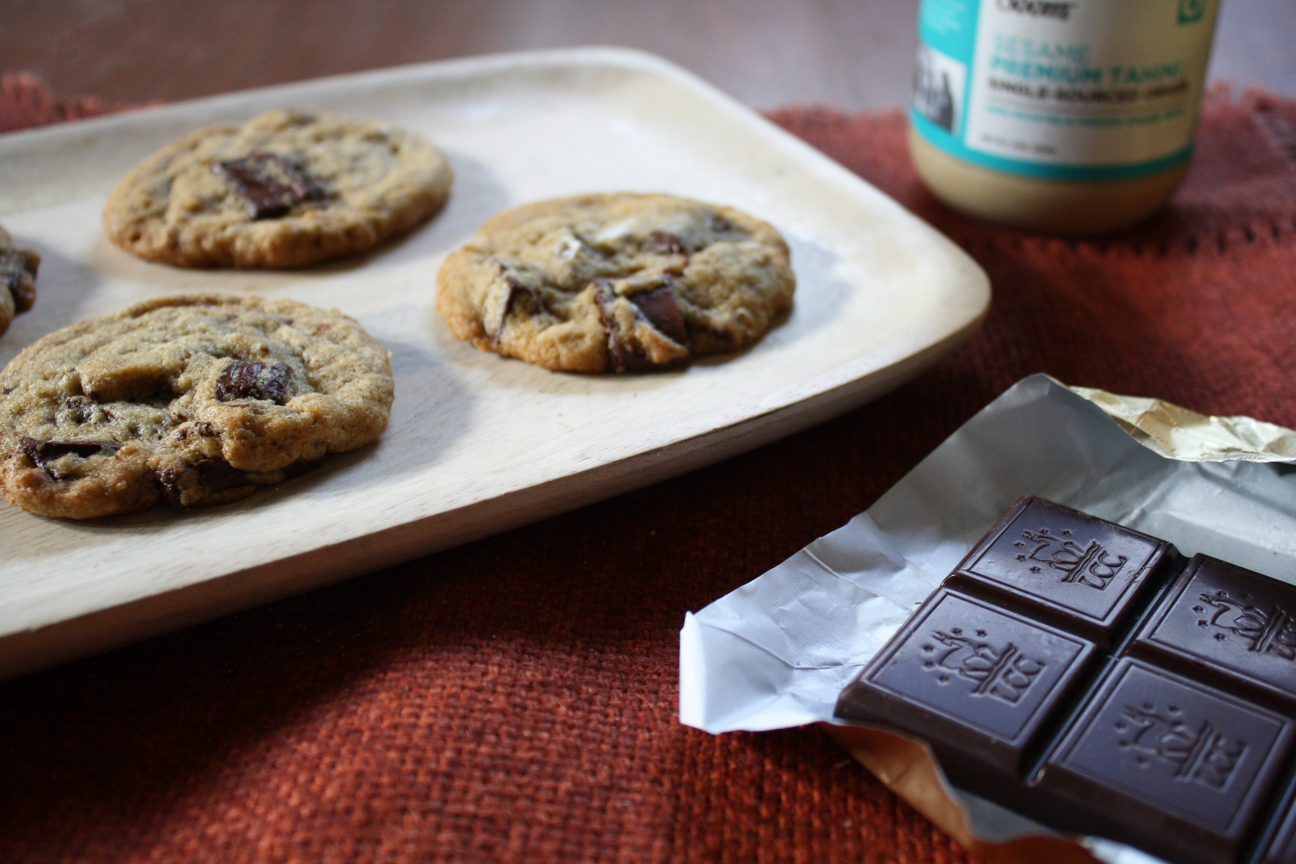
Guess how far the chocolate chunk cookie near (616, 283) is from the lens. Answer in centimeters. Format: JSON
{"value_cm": 31.4}

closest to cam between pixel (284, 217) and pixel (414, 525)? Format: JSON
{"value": "pixel (414, 525)"}

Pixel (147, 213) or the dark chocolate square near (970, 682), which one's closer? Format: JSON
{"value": "dark chocolate square near (970, 682)"}

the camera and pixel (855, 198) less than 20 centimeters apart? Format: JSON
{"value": false}

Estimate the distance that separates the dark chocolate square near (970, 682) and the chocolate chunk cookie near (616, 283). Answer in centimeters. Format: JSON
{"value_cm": 12.2}

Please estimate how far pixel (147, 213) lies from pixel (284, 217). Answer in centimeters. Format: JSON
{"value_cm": 3.2}

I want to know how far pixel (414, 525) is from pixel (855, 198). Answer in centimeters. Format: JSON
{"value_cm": 15.2}

